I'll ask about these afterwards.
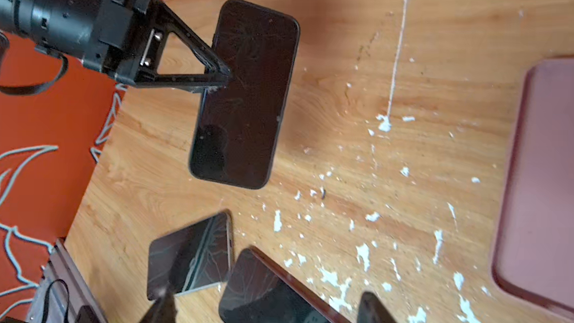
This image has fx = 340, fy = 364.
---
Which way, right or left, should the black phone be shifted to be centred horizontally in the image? Right
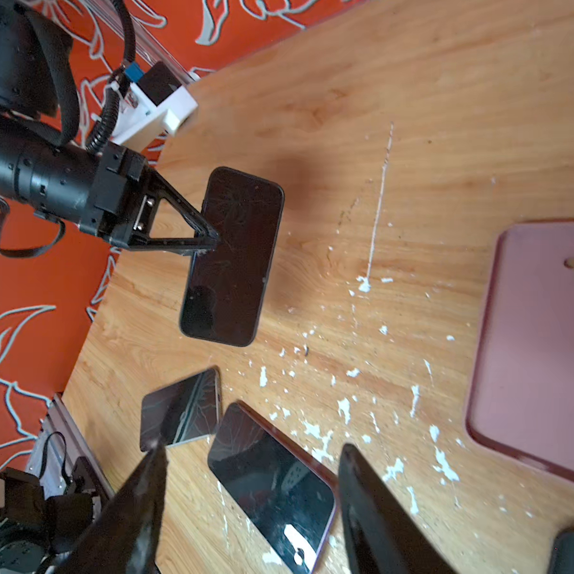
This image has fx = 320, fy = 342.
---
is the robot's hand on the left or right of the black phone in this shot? Right
